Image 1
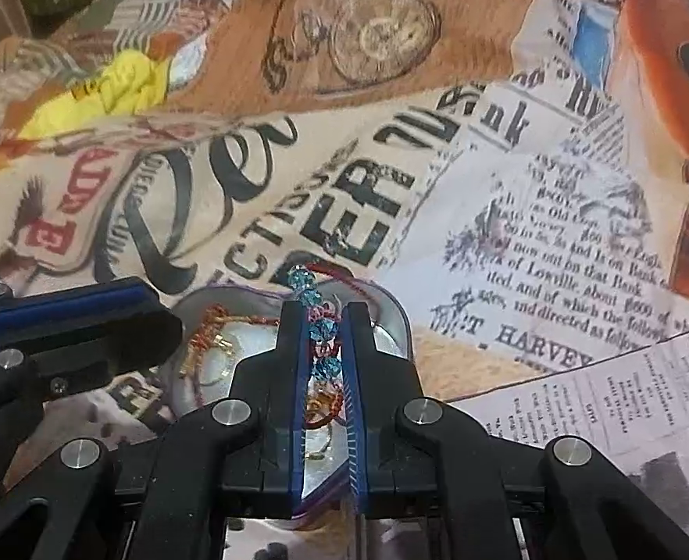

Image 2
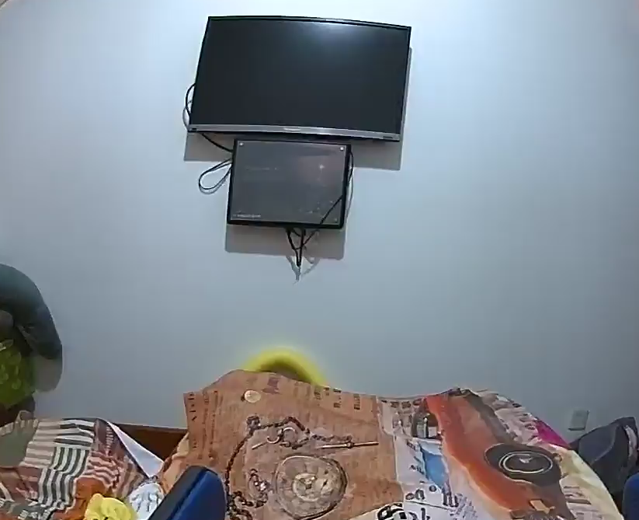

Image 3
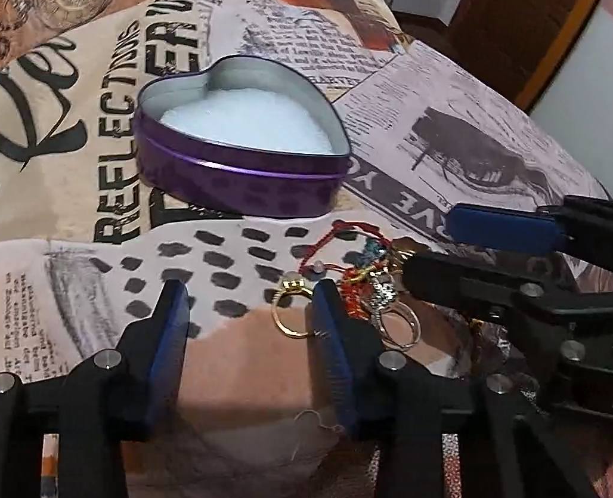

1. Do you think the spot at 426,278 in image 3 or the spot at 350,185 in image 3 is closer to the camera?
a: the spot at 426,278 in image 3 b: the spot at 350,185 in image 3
a
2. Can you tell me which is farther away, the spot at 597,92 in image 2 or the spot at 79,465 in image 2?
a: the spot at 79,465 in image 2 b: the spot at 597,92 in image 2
b
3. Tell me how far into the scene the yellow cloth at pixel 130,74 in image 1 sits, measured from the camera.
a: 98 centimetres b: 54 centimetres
b
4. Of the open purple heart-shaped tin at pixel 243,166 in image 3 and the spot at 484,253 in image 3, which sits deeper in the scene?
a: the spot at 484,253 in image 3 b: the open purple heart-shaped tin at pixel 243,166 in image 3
a
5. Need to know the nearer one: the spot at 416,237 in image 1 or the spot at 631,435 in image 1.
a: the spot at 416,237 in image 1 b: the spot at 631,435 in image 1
b
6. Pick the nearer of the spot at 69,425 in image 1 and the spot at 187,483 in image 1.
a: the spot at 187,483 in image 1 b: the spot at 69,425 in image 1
a
